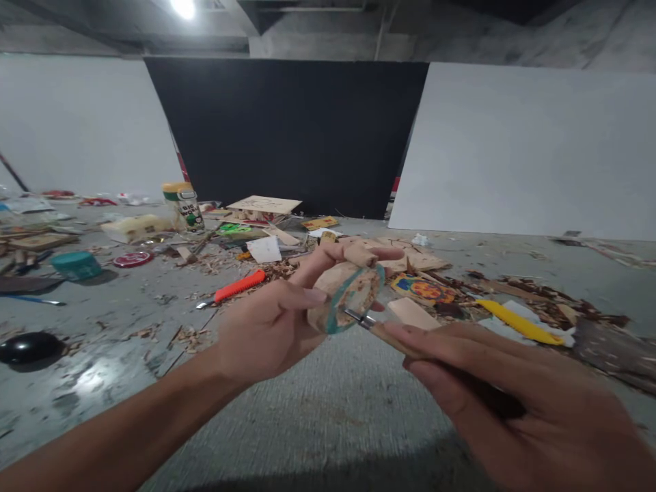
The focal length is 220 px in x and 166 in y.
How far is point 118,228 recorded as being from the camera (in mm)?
563

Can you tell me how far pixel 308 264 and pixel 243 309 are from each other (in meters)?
0.06

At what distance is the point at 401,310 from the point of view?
388 millimetres

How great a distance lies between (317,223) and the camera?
77.8cm

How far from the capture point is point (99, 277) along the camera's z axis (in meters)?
0.44

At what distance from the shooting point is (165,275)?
463 millimetres

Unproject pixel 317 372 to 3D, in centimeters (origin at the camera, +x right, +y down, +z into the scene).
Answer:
(-1.4, 21.6, 28.1)

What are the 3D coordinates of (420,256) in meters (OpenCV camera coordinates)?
(0.241, 0.037, 0.572)

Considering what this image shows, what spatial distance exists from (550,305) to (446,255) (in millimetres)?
245

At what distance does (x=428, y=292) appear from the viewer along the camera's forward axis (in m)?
0.43

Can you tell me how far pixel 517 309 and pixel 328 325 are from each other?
467mm

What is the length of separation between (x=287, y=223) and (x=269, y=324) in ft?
2.39

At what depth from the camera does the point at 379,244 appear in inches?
24.48

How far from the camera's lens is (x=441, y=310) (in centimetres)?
38.3

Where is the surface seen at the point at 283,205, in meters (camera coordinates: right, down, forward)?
(-0.159, -0.192, 0.764)

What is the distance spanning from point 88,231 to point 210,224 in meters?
0.34

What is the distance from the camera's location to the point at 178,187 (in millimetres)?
528
